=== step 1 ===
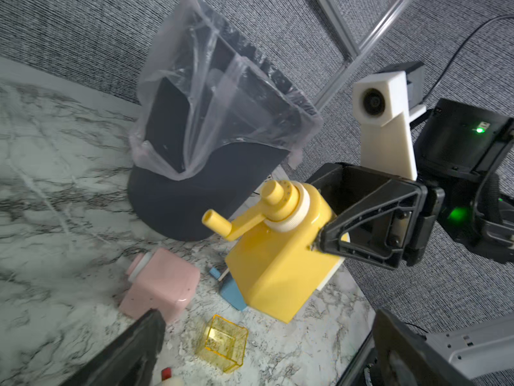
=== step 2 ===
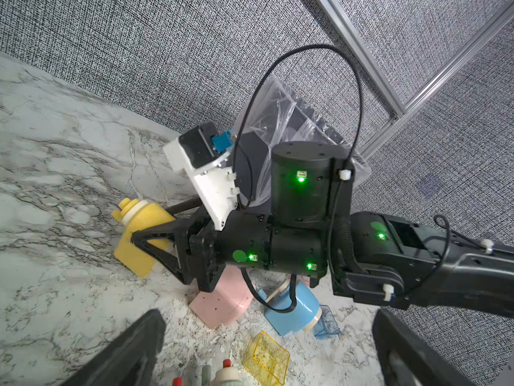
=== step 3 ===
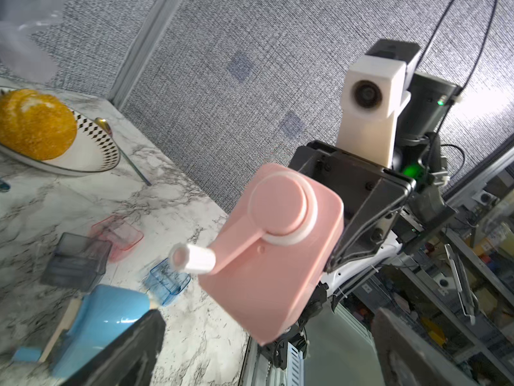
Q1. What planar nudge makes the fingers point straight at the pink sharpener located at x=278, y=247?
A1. The offset is 0.01 m right and 0.02 m up.

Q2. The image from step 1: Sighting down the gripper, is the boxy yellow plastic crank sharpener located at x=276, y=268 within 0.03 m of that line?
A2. yes

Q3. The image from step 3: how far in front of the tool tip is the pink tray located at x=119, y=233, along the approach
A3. I'd say 0.24 m.

